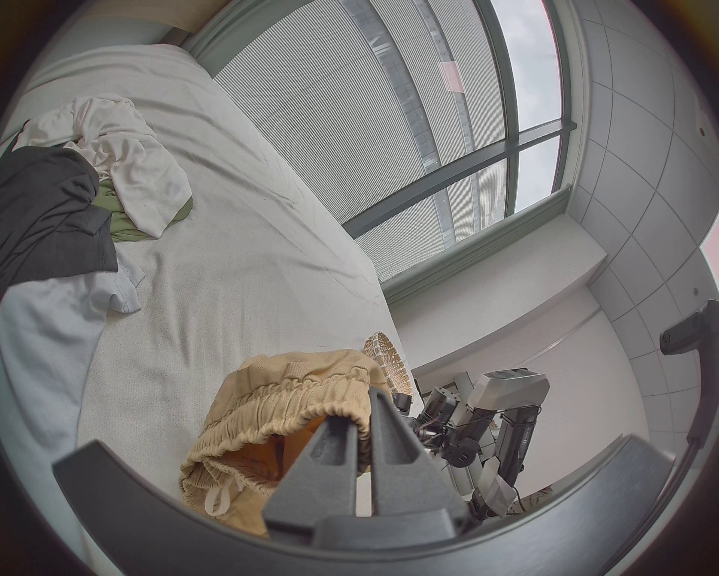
Range to the surface at (404,271)? A rough figure will do.
1935 mm

Q: distance between the surface at (425,180) and the surface at (404,271)? A rough figure will do.
894 mm

How far off is the surface at (361,125) from whoever took this picture? A rough figure will do.
953 mm

How far away does the surface at (414,365) sit from the point where this was shot? A rough figure will do.
1905 mm

